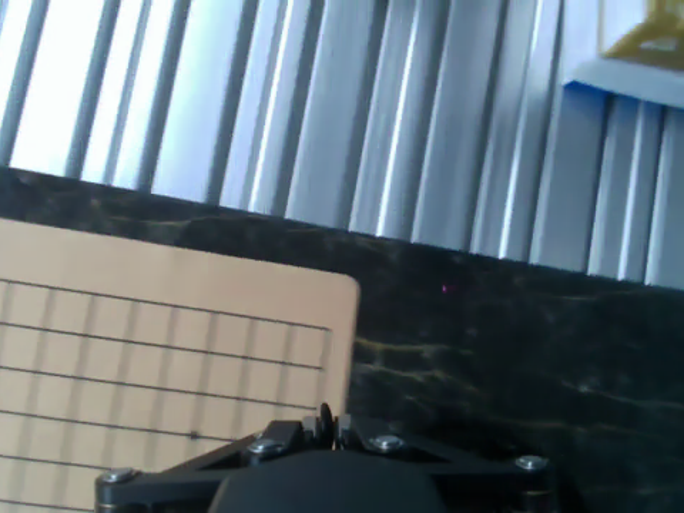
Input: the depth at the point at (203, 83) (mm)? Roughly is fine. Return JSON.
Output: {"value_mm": 376}
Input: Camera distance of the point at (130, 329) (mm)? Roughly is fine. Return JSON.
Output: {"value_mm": 372}
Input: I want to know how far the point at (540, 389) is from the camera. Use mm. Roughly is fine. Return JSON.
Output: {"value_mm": 404}
